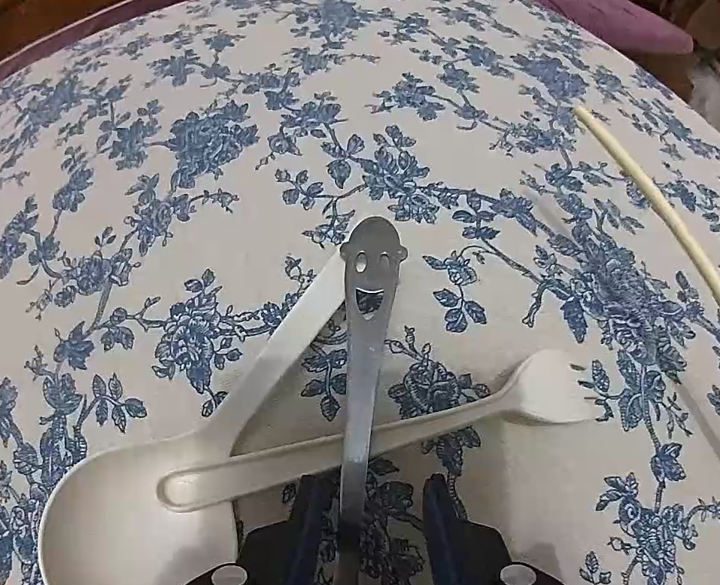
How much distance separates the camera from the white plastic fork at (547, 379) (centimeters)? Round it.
About 13 cm
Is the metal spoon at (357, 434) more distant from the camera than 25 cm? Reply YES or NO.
NO
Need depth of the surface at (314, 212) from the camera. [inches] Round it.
About 8 in
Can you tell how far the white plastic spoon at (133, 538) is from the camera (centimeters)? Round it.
About 10 cm
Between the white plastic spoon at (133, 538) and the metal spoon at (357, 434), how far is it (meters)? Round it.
About 0.07 m
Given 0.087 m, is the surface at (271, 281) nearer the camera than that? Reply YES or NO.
NO
